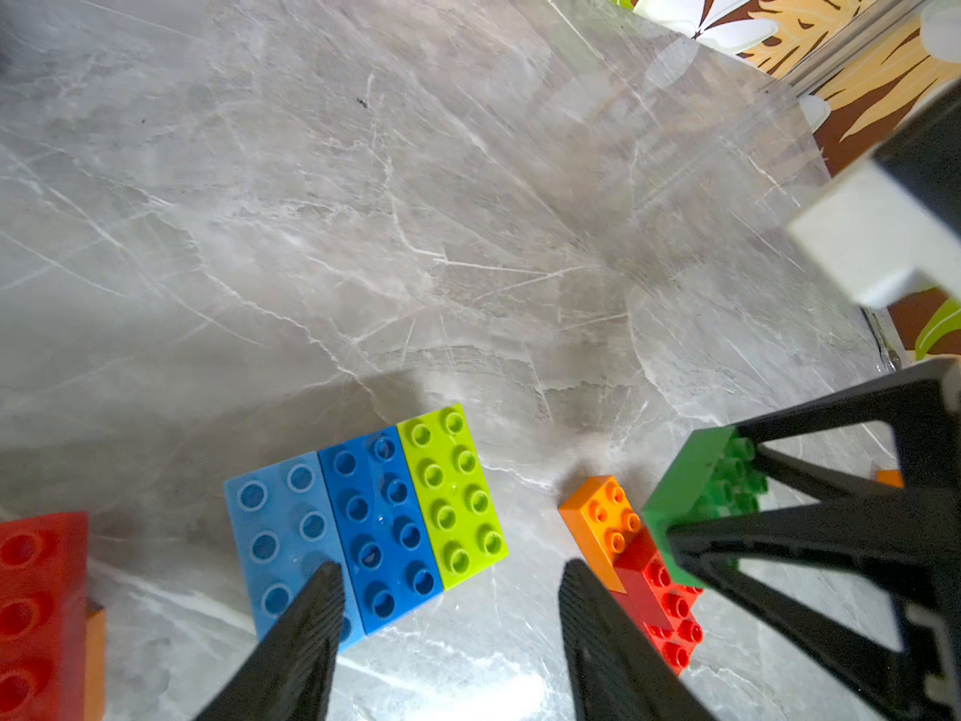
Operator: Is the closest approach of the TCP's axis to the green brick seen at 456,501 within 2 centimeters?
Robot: no
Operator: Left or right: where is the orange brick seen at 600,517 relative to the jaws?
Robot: right
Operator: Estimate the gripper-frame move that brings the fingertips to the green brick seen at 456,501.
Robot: right 0.2 centimeters; down 3.8 centimeters; forward 6.1 centimeters
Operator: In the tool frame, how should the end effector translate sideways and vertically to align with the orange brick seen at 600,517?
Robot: right 8.1 centimeters; down 8.5 centimeters
